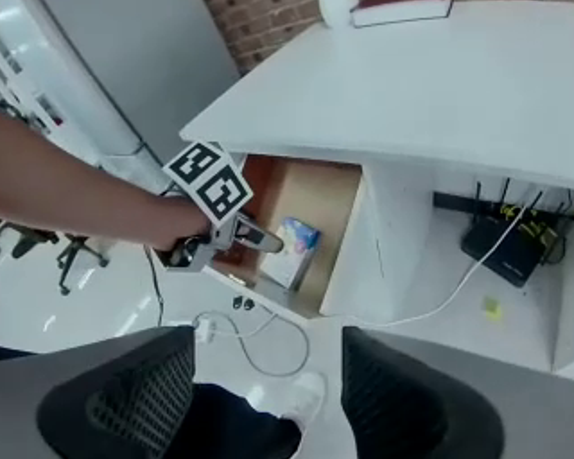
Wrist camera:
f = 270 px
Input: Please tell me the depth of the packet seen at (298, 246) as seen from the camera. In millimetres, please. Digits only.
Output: 582
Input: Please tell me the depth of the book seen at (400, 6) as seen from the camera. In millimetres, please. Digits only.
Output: 477
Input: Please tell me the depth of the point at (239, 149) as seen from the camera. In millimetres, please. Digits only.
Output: 437
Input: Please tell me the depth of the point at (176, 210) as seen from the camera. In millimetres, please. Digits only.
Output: 297
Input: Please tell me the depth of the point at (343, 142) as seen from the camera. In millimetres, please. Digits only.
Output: 318
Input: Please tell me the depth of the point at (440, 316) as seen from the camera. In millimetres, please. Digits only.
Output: 860
